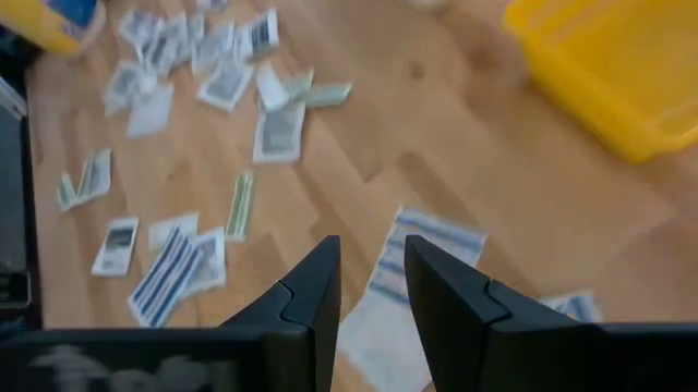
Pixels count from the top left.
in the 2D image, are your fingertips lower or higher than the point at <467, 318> higher
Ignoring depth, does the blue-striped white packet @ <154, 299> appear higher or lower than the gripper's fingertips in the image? lower
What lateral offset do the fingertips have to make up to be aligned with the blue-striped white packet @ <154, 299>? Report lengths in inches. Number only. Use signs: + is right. -7.2
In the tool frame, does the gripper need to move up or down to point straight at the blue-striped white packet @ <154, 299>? down
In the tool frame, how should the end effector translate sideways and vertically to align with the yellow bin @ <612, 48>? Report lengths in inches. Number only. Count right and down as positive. (+6.2, -2.5)
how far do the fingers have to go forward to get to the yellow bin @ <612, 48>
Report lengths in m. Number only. 0.145
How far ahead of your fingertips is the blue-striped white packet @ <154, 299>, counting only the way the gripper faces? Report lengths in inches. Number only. 6.5
